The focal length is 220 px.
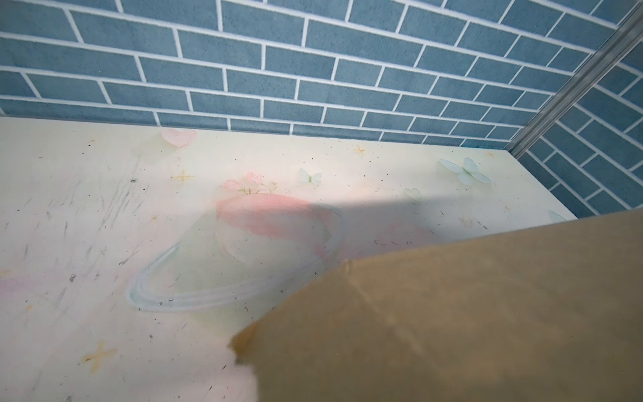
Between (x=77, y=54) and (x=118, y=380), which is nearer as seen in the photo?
(x=118, y=380)

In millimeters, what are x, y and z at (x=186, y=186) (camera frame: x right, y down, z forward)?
(-184, -45, 328)

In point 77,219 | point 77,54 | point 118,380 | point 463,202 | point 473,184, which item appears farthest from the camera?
point 473,184

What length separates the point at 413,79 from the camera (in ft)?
1.48

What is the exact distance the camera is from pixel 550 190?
1.939 feet

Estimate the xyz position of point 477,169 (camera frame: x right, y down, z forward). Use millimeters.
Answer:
(386, -111, 529)

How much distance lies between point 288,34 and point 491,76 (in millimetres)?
437

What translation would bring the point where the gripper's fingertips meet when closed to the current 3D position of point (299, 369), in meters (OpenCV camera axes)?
(-0.007, 0.029, 0.034)

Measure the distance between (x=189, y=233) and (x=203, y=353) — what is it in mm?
135

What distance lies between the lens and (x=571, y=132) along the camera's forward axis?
0.55 meters

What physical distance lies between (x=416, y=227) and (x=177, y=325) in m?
0.35

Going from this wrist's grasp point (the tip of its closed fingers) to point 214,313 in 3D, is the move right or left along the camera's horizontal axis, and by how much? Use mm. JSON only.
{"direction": "left", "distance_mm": 103}

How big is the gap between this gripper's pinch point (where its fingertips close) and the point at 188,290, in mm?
205

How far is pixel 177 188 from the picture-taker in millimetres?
324

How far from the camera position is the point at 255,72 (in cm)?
39.0

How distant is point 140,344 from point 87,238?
0.14m

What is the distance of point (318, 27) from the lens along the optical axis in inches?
14.11

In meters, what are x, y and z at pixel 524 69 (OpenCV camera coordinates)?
(0.451, -0.299, 0.482)

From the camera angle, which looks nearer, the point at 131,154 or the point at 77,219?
the point at 77,219

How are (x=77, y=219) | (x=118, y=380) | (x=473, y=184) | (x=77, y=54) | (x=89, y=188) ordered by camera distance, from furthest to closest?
1. (x=473, y=184)
2. (x=77, y=54)
3. (x=89, y=188)
4. (x=77, y=219)
5. (x=118, y=380)

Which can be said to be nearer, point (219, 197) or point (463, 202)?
point (219, 197)

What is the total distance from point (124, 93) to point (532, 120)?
36.36 inches

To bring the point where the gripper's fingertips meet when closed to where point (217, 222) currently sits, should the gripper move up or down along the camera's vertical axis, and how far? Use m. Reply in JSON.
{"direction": "up", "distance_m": 0.047}

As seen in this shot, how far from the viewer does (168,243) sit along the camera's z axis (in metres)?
0.27

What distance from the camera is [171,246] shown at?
27.2 cm

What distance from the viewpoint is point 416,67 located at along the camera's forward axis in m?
0.43

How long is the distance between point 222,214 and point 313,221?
5.07 inches
